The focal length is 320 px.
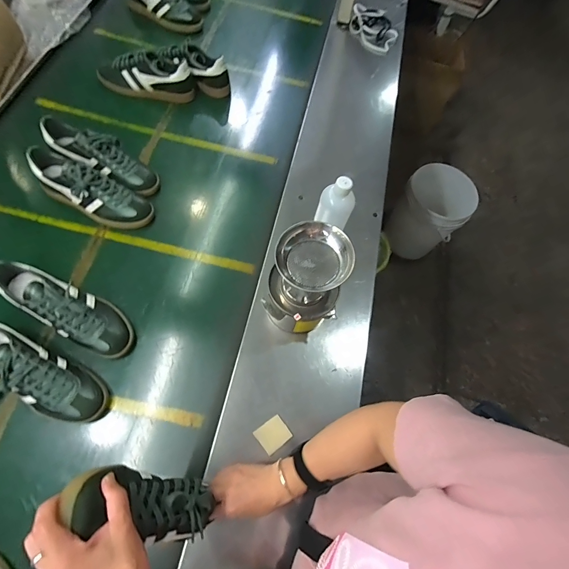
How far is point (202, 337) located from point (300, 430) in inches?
11.07

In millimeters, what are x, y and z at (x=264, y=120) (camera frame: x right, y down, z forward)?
(-57, -489, 987)

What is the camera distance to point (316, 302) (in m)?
0.60

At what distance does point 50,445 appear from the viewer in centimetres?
58.3

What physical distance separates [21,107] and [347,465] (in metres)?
1.23

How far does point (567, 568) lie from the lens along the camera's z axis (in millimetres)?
155

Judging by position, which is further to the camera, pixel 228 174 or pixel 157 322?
pixel 228 174

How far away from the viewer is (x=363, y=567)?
252mm

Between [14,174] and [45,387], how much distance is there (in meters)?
0.69

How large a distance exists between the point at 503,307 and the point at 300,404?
5.173 ft

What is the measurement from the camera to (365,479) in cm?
49.4

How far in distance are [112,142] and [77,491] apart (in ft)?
2.47

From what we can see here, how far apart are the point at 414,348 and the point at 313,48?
1322mm

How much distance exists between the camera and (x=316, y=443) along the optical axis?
0.45 metres

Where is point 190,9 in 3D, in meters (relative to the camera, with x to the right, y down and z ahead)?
(-0.316, -0.927, 1.134)

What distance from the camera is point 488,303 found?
1.67 m

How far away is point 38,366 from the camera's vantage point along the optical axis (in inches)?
22.34

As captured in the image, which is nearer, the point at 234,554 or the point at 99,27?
the point at 234,554

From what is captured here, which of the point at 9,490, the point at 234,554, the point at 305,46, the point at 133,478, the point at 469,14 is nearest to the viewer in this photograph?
the point at 133,478

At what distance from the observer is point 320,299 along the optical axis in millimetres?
622

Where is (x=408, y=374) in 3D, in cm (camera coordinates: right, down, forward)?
(56.4, 41.1, 143.4)

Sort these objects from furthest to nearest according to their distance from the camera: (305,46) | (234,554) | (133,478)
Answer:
1. (305,46)
2. (234,554)
3. (133,478)

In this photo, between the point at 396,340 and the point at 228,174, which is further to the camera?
the point at 396,340
